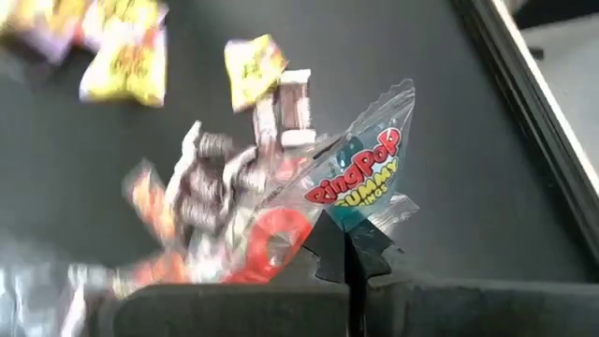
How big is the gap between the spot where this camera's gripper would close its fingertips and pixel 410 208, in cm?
19.3

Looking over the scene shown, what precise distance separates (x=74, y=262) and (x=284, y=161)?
207 mm

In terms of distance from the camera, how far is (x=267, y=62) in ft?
0.98

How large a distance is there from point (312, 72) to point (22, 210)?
305 millimetres

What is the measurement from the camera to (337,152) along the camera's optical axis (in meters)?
0.09

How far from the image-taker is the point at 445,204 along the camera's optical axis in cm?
28.2

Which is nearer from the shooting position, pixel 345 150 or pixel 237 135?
pixel 345 150

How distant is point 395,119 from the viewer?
0.09 meters

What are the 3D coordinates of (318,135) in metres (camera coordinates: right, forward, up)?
(0.013, 0.297, 0.033)

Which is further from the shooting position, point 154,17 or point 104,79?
point 154,17

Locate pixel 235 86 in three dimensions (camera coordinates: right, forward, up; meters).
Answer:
(-0.069, 0.304, 0.082)

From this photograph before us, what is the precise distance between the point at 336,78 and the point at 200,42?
0.491 feet

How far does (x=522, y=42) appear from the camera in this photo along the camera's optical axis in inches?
12.48

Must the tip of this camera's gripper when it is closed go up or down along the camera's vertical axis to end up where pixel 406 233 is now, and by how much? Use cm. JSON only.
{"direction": "down", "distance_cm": 4.0}

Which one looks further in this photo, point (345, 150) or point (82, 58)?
point (82, 58)

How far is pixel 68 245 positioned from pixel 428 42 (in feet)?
1.33

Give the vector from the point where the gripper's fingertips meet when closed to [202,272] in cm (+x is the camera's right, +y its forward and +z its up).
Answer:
(-9.6, 14.5, -6.9)

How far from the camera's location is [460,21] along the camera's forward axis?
1.093ft

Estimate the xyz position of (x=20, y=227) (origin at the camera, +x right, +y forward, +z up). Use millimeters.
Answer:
(-261, 277, -53)

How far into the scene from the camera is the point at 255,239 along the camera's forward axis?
263 millimetres

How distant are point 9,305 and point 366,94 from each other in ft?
1.22

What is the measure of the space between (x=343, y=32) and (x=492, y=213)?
23.5 centimetres

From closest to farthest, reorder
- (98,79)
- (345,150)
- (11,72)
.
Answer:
1. (345,150)
2. (98,79)
3. (11,72)

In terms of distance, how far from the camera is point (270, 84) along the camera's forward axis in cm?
29.5

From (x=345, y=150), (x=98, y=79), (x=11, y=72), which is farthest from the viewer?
(x=11, y=72)

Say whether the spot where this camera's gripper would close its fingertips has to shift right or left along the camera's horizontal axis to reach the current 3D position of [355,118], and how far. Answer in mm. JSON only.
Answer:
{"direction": "right", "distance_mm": 39}

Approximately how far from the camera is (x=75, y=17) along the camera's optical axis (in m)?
0.31
